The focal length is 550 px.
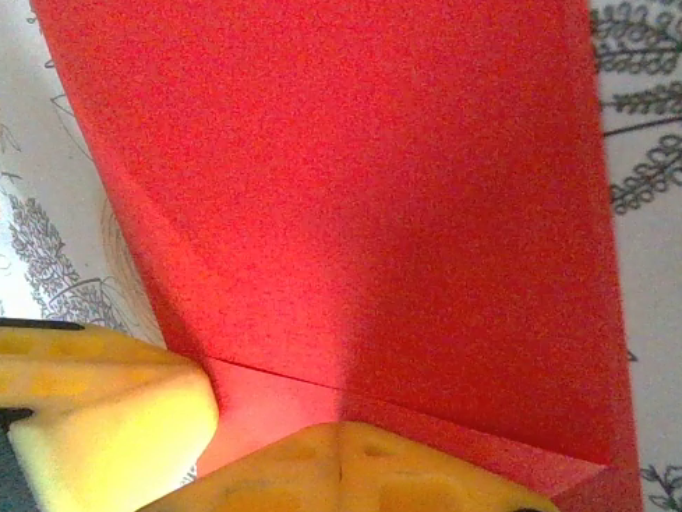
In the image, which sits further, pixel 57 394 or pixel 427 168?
pixel 57 394

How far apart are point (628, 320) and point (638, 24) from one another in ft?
0.092

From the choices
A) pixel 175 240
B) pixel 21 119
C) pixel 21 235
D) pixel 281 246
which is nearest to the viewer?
pixel 281 246

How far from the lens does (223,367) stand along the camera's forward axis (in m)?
0.113

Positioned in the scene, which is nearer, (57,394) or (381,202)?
(381,202)

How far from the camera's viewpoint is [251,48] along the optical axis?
0.073 m

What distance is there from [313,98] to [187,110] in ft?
0.093

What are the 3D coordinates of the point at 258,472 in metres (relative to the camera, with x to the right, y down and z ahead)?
(-0.011, 0.029, 0.073)

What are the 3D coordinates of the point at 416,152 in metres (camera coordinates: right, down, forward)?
(0.009, -0.012, 0.063)

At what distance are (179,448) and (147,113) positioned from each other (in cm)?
6.5

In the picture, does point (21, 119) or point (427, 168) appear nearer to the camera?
point (427, 168)

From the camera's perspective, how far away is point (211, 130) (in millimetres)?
86

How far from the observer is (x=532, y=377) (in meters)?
0.064

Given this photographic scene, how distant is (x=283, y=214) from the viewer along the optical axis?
0.270 ft

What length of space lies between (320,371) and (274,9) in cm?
5.6

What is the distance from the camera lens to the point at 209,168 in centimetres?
9.0

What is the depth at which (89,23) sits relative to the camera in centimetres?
9.7

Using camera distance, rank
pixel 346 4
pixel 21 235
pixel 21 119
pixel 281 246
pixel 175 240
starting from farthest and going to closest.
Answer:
pixel 21 235 > pixel 21 119 > pixel 175 240 > pixel 281 246 > pixel 346 4

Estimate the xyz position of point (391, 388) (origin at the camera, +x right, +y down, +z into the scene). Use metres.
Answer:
(0.007, 0.020, 0.081)

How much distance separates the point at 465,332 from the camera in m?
0.068

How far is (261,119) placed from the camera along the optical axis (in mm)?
77

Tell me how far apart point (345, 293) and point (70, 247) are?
99mm

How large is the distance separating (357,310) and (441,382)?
1.5 cm
